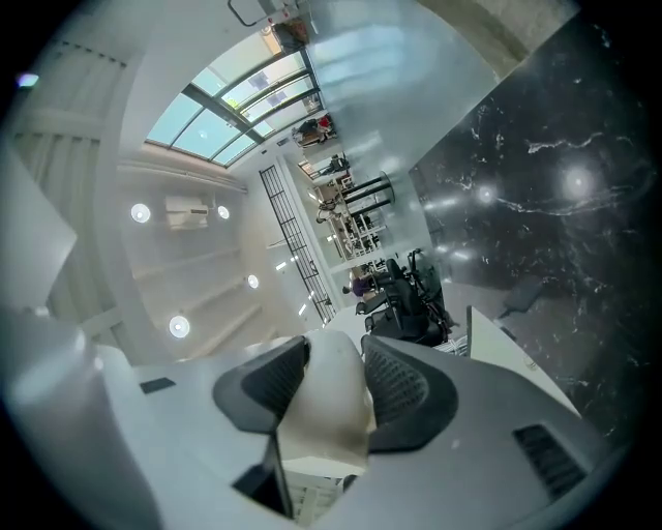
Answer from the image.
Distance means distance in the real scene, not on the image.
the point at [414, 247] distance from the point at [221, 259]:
6.76 m
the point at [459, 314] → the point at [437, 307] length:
1.94 m
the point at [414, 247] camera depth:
2.22 m
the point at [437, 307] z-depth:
1.82 m
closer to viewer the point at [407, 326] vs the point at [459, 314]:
The point at [459, 314]
